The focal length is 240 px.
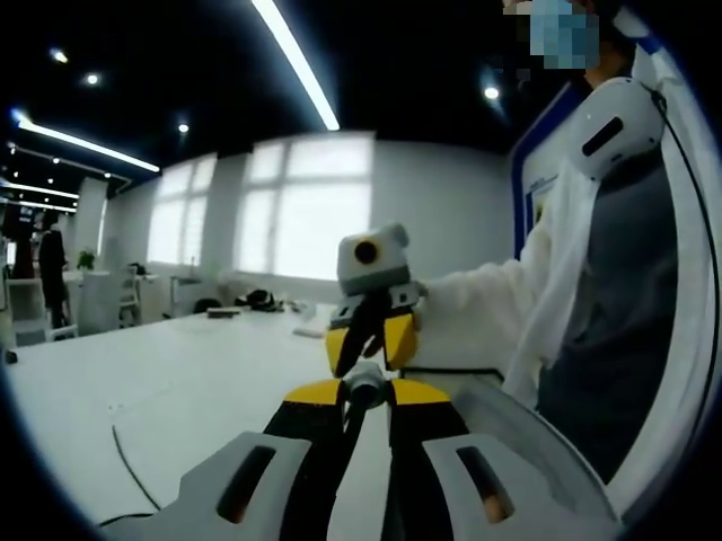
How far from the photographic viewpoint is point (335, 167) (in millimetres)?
2495

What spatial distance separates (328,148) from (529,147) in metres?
2.197

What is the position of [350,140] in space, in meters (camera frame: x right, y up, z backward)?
(-0.169, 1.516, -2.476)

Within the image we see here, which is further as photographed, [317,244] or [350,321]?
[317,244]

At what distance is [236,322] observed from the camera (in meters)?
1.157

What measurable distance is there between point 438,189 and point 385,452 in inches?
96.81

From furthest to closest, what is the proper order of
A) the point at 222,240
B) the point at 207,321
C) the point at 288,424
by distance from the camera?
the point at 222,240
the point at 207,321
the point at 288,424

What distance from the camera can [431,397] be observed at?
0.085 meters

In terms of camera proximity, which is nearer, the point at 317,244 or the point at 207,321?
the point at 207,321

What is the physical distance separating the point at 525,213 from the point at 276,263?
269.8 centimetres

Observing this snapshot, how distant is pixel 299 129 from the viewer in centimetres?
253.0

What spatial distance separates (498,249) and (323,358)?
2.214 meters

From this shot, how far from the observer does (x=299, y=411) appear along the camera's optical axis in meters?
0.072

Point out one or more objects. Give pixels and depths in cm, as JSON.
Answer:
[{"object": "gland", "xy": [363, 382], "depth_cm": 10.6}]

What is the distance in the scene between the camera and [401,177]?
241.5cm

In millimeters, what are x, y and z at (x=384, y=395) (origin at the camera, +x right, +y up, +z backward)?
(9, -58, -100)

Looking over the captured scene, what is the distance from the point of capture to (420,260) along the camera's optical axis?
239.4 centimetres

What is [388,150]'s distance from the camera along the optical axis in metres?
2.427
